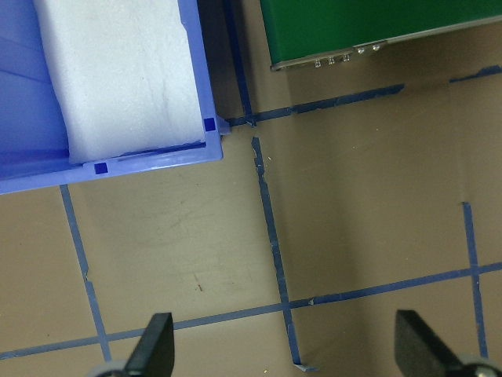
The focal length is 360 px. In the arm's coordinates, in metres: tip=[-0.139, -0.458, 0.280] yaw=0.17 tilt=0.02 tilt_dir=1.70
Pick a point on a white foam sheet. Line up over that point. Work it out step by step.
White foam sheet: at (118, 54)
Where the gripper would land: (265, 215)
Gap right in the picture ≈ -0.155 m
Gap up in the picture ≈ 0.185 m
Picture right, in the arm's axes = (cos(yaw), sin(yaw)) = (cos(0.17), sin(0.17)) = (0.986, 0.169)
Picture up, in the arm's axes = (-sin(yaw), cos(yaw)) = (-0.169, 0.986)
Move = gap right × picture right + gap up × picture up = -0.155 × (0.986, 0.169) + 0.185 × (-0.169, 0.986) = (-0.184, 0.156) m
New position = tip + move = (-0.139, -0.458) + (-0.184, 0.156) = (-0.323, -0.302) m
Length of the move = √((-0.184)² + 0.156²) = 0.241 m
Already lined up (within 0.02 m)? 0.241 ≥ 0.02, so no
